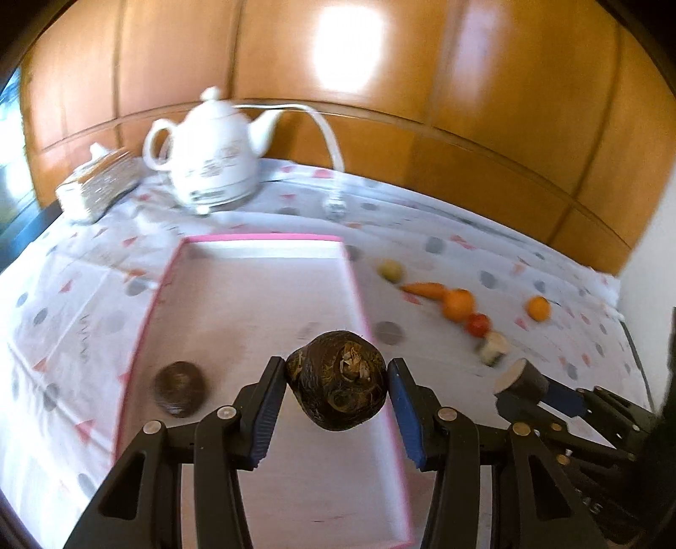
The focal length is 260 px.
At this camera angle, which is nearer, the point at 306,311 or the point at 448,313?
the point at 306,311

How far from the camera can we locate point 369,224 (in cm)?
36.8

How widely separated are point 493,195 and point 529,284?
19.9cm

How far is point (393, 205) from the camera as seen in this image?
44.2 centimetres

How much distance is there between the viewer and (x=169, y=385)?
0.15 metres

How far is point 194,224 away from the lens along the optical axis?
1.028 feet

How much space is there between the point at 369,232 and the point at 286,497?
0.32 metres

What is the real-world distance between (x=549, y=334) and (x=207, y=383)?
0.44 metres

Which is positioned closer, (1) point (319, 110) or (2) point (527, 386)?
(2) point (527, 386)

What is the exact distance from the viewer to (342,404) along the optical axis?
0.10m

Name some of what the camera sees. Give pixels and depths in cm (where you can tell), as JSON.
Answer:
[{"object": "white teapot-shaped kettle", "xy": [211, 156], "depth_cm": 29.6}, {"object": "bench", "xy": [485, 236], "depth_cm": 42.9}, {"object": "patterned box", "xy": [99, 183]}, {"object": "pink-rimmed tray", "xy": [253, 295], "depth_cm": 24.9}, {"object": "white cord", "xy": [325, 131]}, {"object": "dark round root", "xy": [338, 380], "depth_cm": 10.3}]

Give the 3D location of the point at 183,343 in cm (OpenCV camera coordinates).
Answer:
(-13.4, 4.4, 19.7)

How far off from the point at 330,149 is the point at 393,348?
38.6 centimetres

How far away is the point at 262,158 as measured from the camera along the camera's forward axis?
0.46m

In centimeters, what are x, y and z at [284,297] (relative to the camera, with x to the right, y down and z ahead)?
(-5.1, 0.4, 25.4)

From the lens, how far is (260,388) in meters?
0.09

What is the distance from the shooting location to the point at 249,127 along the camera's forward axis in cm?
32.1

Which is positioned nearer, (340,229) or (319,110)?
(340,229)
